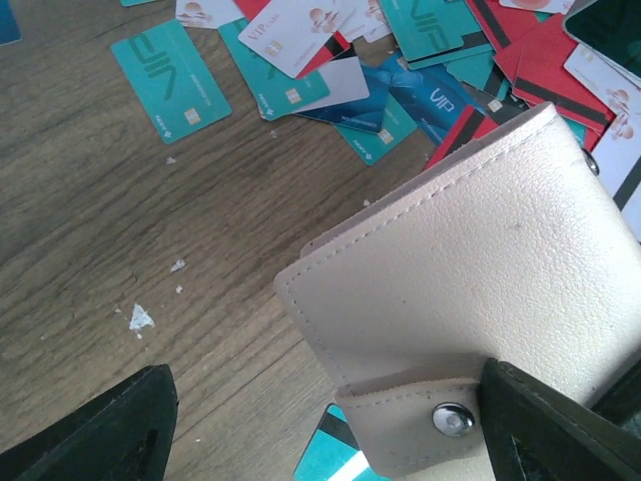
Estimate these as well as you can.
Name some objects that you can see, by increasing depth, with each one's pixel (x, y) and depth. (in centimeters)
blue plastic card: [333, 452], 26.4 cm
teal plastic card: [171, 81], 28.6 cm
teal plastic card: [276, 94], 29.4 cm
blue plastic card: [368, 114], 30.2 cm
teal plastic card: [398, 123], 30.6 cm
blue plastic card: [432, 96], 31.4 cm
red plastic card: [471, 124], 31.5 cm
teal plastic card: [421, 29], 32.0 cm
blue plastic card: [480, 71], 32.3 cm
teal plastic card: [455, 16], 32.7 cm
red plastic card: [541, 76], 32.7 cm
red plastic card: [592, 137], 32.8 cm
red plastic card: [502, 26], 33.2 cm

